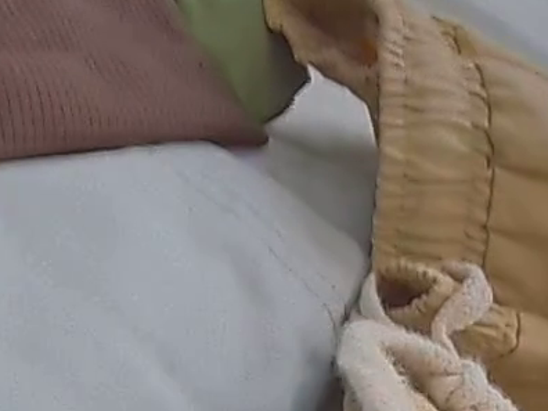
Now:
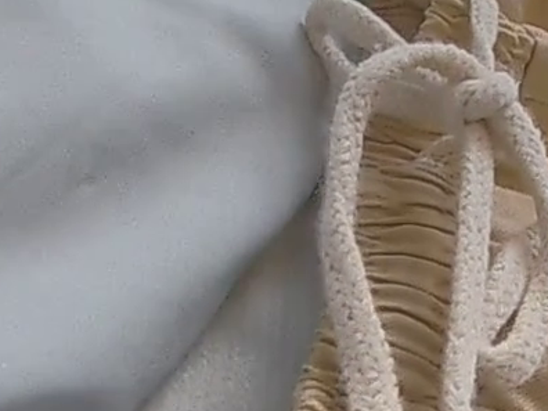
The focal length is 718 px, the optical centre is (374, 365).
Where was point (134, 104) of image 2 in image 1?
out of view
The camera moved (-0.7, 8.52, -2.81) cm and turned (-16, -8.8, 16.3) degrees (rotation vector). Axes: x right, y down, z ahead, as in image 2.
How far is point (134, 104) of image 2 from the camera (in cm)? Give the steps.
In image 1: out of view, so can't triangulate
Estimated depth ≈ 12.7 cm
